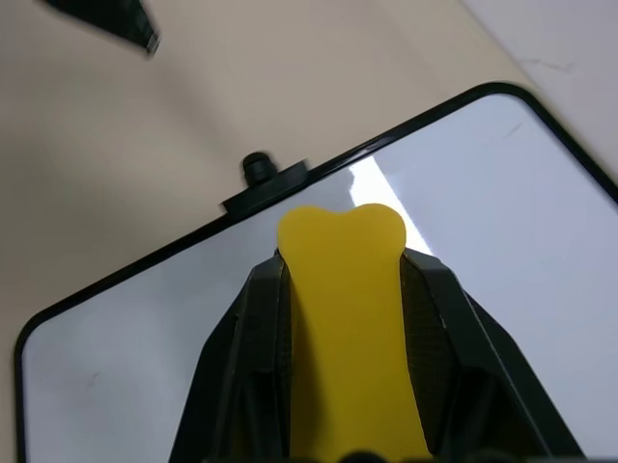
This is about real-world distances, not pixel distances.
- how far is it the spot at pixel (262, 210) to the spot at pixel (476, 357)
Use a full sentence.
- The distance from the spot at pixel (262, 210) to the spot at pixel (476, 357) is 3.3 in.
- Camera-to-spot at pixel (475, 412) range? Use a full sentence.
- From where the picture was taken, the spot at pixel (475, 412) is about 2.5 in away.
- what is distance between the spot at pixel (480, 324) and the spot at pixel (276, 174)
Use a full sentence.
- In the real scene, the spot at pixel (480, 324) and the spot at pixel (276, 174) are separated by 3.2 in, point to point.
- How far is the spot at pixel (475, 412) located from the spot at pixel (388, 353)? Reply in plain English.
- Straight-line distance, the spot at pixel (475, 412) to the spot at pixel (388, 353): 1.0 in.
- Say the depth of the spot at pixel (480, 324). Use a full sentence.
- From the lens, the spot at pixel (480, 324) is about 2.7 in away.
- Depth to the spot at pixel (476, 357), please. Use a full sentence.
- The camera is separated from the spot at pixel (476, 357) by 2.5 in.
